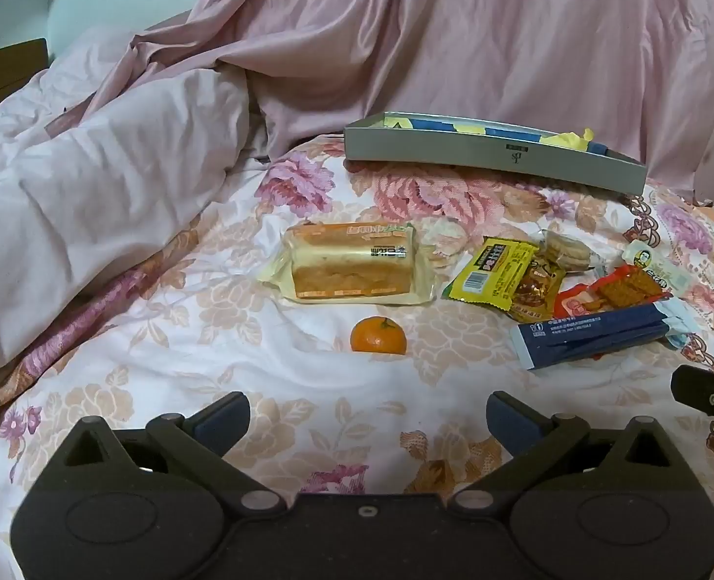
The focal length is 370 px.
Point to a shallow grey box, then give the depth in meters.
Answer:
(491, 154), 0.363 meters

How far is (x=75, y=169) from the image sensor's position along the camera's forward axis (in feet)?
0.785

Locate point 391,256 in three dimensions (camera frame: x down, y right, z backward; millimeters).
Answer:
(-27, 28, -295)

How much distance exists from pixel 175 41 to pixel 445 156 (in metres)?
0.471

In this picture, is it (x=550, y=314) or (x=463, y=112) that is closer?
(x=550, y=314)

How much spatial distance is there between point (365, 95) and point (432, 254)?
1.168 feet

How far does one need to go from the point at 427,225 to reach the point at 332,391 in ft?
0.842

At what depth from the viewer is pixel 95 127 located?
0.264m

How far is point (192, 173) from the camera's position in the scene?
1.171 ft

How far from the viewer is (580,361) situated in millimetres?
256

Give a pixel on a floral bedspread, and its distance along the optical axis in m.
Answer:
[178,342], 0.255 m

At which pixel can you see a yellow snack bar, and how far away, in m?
(491,271), 0.321 m

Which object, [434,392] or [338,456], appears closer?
[338,456]

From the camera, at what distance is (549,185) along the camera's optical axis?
1.239 ft

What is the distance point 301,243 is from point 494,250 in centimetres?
19.1

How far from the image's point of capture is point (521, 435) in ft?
0.319

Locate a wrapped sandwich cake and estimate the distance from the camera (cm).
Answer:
(352, 269), 30.0 cm

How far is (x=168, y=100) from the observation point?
0.341 metres

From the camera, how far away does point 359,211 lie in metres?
0.438

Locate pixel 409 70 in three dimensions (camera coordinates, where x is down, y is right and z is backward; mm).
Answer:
(-421, 97, -605)

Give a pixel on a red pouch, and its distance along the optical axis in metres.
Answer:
(613, 291), 0.294 metres

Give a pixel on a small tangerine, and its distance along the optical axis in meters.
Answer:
(379, 336), 0.250 meters

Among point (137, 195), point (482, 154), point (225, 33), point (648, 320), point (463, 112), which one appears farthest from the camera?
point (463, 112)
